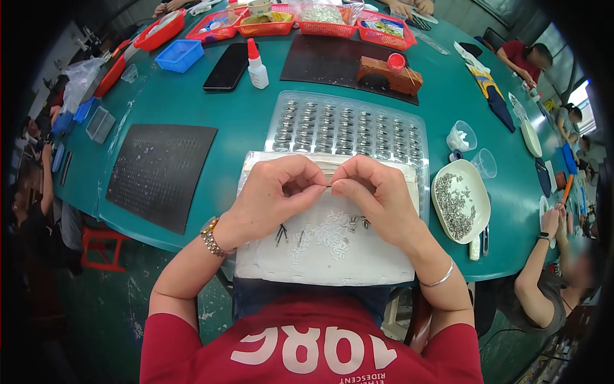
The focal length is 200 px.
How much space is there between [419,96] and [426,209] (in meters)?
0.27

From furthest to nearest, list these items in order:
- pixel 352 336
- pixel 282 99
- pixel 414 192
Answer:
pixel 282 99
pixel 414 192
pixel 352 336

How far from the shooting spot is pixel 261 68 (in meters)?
0.29

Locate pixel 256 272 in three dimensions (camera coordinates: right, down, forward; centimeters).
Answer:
(-7.3, 8.8, 24.7)

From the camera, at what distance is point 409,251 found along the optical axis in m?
0.21

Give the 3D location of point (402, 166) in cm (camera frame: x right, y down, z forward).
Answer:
(14.1, -6.1, 27.4)

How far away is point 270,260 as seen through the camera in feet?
0.82

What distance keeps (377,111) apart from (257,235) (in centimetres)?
27.8

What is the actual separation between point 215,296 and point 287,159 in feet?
3.57

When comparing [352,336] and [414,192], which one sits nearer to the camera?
[352,336]

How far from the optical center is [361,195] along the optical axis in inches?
8.50

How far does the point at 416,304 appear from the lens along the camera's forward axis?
1.102 ft

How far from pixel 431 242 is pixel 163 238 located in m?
0.42

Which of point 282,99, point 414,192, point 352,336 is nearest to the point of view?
point 352,336

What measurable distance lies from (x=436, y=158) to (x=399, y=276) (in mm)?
250

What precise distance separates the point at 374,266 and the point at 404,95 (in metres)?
0.36

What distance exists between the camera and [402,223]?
199 mm

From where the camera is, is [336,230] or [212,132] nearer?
[336,230]

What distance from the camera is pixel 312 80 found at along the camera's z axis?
0.34 m

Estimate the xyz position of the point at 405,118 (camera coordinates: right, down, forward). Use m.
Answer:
(0.171, -0.159, 0.300)

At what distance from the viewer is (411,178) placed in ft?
0.89

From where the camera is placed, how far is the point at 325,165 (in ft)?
0.89

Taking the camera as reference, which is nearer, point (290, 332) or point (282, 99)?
point (290, 332)
